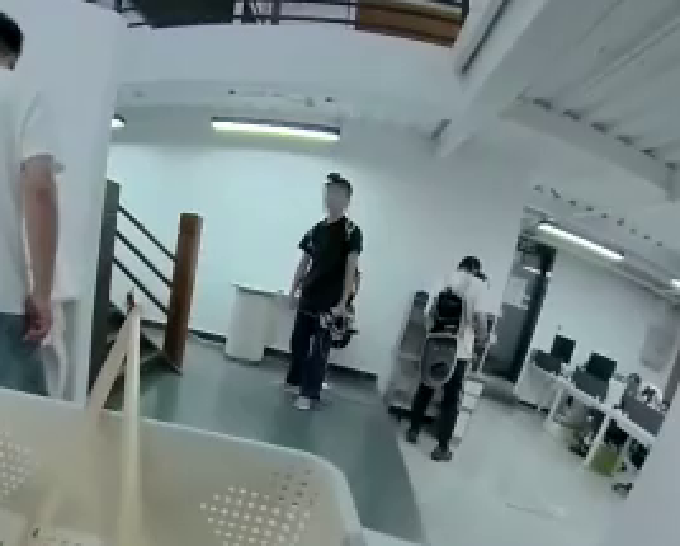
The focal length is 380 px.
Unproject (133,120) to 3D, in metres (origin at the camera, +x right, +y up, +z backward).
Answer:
(-2.127, 1.868, -3.997)

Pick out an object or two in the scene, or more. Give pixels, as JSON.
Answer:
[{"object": "wooden clothes hanger", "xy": [120, 496]}]

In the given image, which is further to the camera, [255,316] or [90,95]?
[255,316]

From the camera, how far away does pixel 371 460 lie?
2.581 meters

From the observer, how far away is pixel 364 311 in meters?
4.405

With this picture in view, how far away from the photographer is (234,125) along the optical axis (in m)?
3.642

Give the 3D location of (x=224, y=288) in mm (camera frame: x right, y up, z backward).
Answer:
(-1241, -137, -4218)

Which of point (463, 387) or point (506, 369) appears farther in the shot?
point (506, 369)

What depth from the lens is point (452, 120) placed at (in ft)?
11.422

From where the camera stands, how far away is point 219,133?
4137 mm

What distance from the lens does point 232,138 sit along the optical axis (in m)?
4.155

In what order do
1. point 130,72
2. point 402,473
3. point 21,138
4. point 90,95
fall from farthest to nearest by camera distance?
point 130,72
point 402,473
point 90,95
point 21,138

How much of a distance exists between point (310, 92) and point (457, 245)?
219.1 centimetres

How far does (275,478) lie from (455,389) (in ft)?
11.439

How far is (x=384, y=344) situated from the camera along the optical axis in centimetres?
446.0

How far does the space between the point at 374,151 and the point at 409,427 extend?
2735 mm

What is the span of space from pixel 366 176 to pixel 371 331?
5.282ft

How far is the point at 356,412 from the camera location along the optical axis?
3453mm
